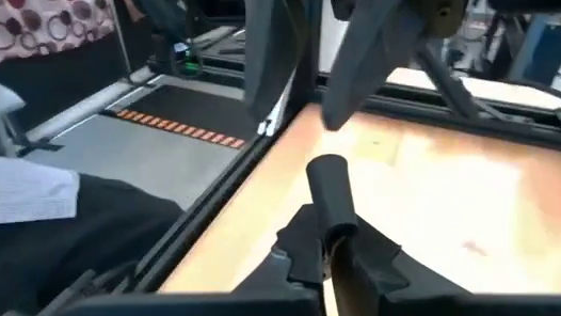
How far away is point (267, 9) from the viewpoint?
0.420 ft

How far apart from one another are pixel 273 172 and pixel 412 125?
208 mm

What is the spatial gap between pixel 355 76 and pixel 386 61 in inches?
0.71

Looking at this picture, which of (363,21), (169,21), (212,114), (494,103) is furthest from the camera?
(212,114)

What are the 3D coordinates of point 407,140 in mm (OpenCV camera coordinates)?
(159, -22, 428)

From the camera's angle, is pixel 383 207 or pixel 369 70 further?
pixel 383 207

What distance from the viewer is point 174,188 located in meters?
1.585

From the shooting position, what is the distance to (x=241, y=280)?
267 mm

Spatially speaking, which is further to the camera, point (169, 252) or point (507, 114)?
point (507, 114)

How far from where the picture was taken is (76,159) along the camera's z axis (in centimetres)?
177.9

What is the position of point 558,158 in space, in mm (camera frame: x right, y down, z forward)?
(323, 1, 392)

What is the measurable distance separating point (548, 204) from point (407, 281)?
364mm

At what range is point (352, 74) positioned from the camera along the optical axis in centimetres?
10.8

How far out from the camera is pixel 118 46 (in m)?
2.311

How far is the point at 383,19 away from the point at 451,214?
266mm

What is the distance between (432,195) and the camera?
34.3 centimetres

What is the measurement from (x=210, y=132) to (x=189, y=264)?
1.743m

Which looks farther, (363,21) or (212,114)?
(212,114)

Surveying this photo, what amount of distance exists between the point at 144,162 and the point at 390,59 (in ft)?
5.864

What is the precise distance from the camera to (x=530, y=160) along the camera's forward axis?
0.391m

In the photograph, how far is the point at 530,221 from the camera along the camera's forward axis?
313 mm

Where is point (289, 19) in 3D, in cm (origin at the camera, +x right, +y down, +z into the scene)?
(0.4, -5.6, 14.2)

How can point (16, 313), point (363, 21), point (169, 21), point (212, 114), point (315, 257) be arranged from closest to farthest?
1. point (315, 257)
2. point (363, 21)
3. point (16, 313)
4. point (169, 21)
5. point (212, 114)
